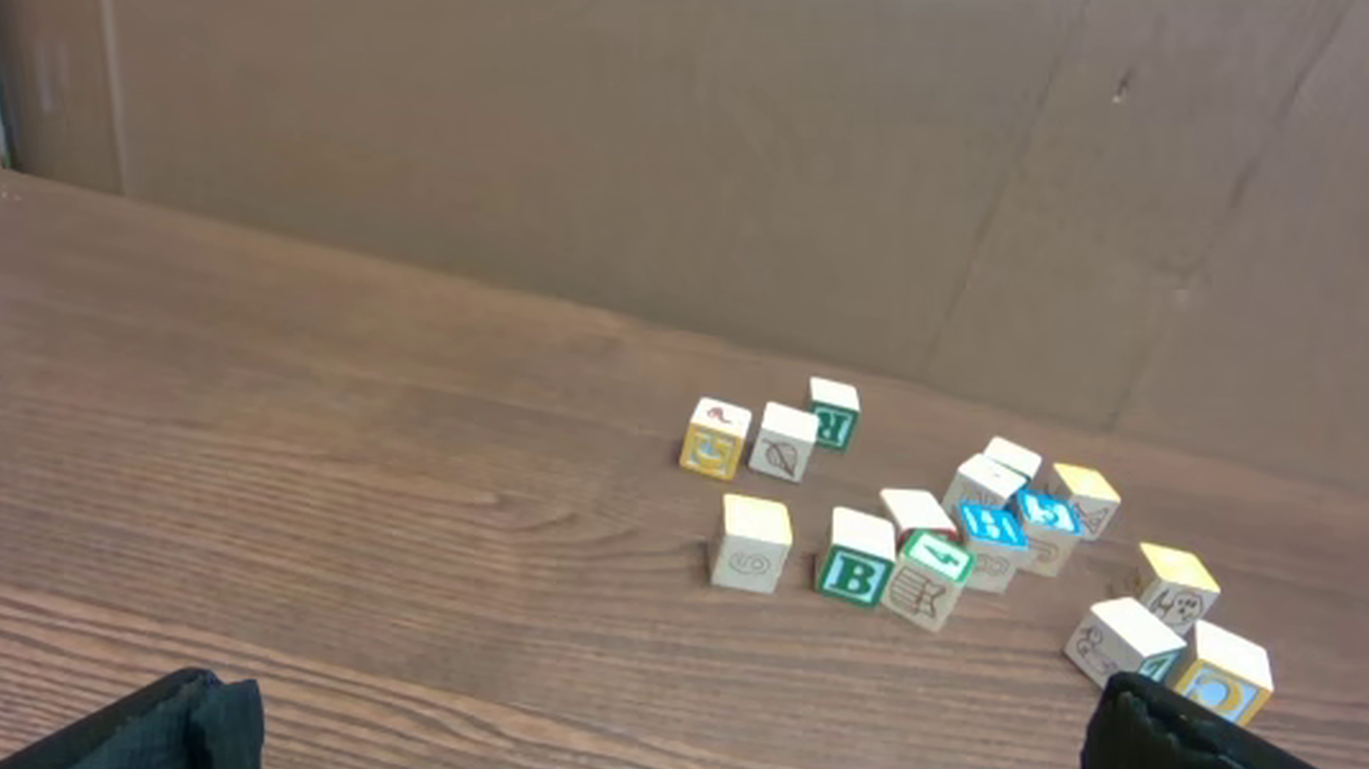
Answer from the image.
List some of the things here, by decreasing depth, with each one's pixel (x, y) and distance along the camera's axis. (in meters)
alphabet block: [837, 406]; 0.499 m
alphabet block: [1016, 457]; 0.488 m
alphabet block: [785, 442]; 0.458 m
alphabet block: [980, 480]; 0.454 m
alphabet block: [716, 434]; 0.448 m
alphabet block: [1052, 526]; 0.427 m
alphabet block: [911, 511]; 0.415 m
alphabet block: [995, 539]; 0.404 m
alphabet block: [1175, 585]; 0.401 m
alphabet block: [857, 565]; 0.380 m
alphabet block: [929, 578]; 0.376 m
alphabet block: [749, 552]; 0.371 m
alphabet block: [1113, 636]; 0.366 m
alphabet block: [1224, 672]; 0.355 m

